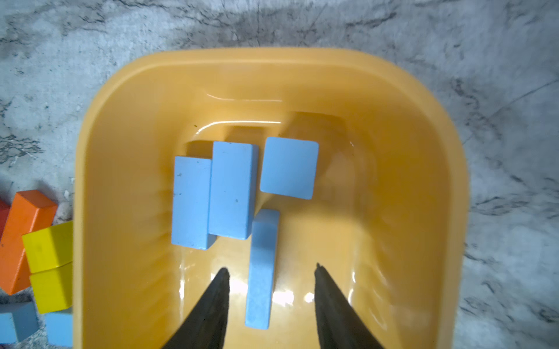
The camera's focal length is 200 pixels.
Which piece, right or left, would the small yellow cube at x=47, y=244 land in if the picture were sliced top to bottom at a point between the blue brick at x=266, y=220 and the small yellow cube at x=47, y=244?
Left
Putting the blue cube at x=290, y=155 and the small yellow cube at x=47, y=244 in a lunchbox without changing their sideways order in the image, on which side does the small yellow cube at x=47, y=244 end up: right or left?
Left
